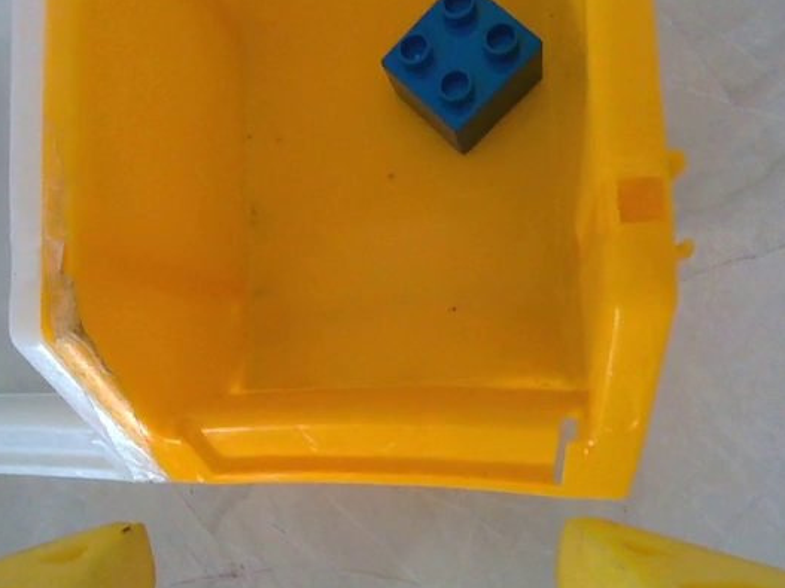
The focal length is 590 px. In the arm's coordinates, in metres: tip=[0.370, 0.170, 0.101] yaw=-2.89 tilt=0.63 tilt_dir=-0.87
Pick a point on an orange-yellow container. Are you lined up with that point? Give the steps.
Orange-yellow container: at (618, 344)
Spot straight below the gripper: (414, 496)
Error right in the picture: about 0.041 m
Error up in the picture: about 0.033 m
Picture right, in the arm's axes = (cos(yaw), sin(yaw)) = (cos(-2.89), sin(-2.89)) = (-0.969, -0.249)
Picture up, in the arm's axes = (-sin(yaw), cos(yaw)) = (0.249, -0.969)
Move = error right * picture right + error up * picture up = 0.041 * (-0.969, -0.249) + 0.033 * (0.249, -0.969) = (-0.032, -0.042) m
Goal = tip + move = (0.370, 0.170) + (-0.032, -0.042) = (0.338, 0.128) m
Distance to move = sqrt((-0.032)^2 + (-0.042)^2) = 0.053 m
Lined up (within 0.02 m)? 0.053 >= 0.02, so no
